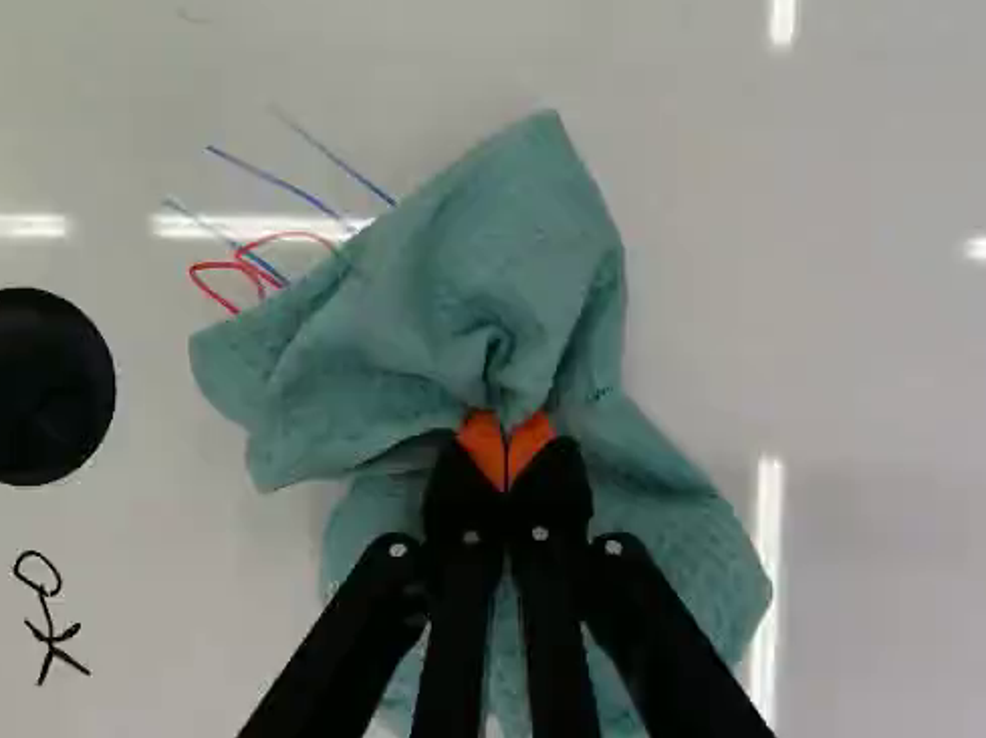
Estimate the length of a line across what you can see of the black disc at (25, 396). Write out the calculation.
True size ~ 9.1 cm
Edge pixels: (25, 287), (25, 484)
Size in pixels = 484 - 287 = 197 px
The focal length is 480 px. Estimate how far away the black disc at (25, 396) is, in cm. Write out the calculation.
Depth = focal length * true size / size in pixels = 480 * 9.1 / 197 = 22.2 cm
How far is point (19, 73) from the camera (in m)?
0.214
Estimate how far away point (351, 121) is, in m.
0.213
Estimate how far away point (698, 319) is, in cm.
21.3
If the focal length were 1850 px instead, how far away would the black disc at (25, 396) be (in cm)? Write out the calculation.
Depth = focal length * true size / size in pixels = 1850 * 9.1 / 197 = 85.5 cm
